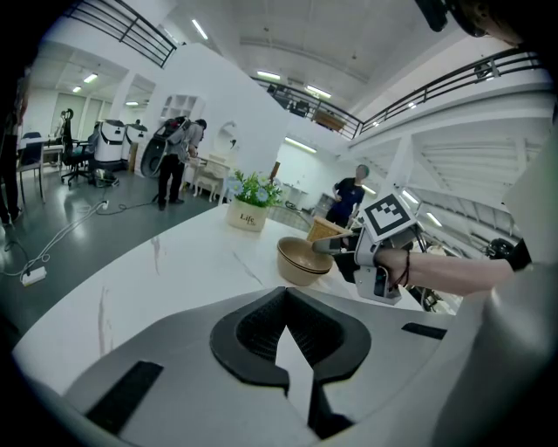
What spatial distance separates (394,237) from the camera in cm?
15.2

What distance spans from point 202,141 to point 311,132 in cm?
299.0

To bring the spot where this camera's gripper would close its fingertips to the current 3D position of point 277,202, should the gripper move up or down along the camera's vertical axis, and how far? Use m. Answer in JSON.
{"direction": "up", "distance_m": 0.113}

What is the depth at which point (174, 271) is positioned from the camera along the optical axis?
153 mm

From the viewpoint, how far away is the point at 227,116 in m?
2.035

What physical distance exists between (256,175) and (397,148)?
9.633 feet

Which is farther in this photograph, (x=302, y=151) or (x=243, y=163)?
(x=302, y=151)

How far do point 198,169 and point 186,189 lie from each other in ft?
1.733

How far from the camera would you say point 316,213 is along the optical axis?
494.7cm

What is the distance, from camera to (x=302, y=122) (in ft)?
10.942

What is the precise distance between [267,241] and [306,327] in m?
0.298

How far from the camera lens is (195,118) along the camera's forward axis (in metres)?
1.934

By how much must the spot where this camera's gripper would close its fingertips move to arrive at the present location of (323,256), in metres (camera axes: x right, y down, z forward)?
(0.081, 0.021, 0.168)

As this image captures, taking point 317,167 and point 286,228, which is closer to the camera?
point 286,228

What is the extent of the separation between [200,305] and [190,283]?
1.48 inches

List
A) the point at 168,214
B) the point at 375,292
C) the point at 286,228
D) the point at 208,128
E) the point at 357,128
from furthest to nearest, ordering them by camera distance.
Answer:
1. the point at 357,128
2. the point at 208,128
3. the point at 168,214
4. the point at 286,228
5. the point at 375,292

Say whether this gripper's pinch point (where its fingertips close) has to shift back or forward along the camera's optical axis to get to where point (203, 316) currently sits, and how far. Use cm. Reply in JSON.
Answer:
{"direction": "back", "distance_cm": 5.2}

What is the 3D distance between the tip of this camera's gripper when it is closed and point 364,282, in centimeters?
13.9

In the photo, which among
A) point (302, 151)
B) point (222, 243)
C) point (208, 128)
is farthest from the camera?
point (302, 151)

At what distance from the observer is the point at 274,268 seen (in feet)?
0.862

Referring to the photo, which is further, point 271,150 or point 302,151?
point 302,151

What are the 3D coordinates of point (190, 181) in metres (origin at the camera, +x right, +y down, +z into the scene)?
(-1.838, -0.830, 2.266)

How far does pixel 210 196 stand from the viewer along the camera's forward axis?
7.314 ft

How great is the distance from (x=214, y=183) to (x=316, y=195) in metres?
3.557

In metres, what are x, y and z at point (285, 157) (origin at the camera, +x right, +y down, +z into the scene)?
(0.106, -2.240, 4.269)

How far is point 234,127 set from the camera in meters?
2.122

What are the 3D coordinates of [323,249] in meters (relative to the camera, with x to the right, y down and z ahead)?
(0.081, 0.053, 0.254)
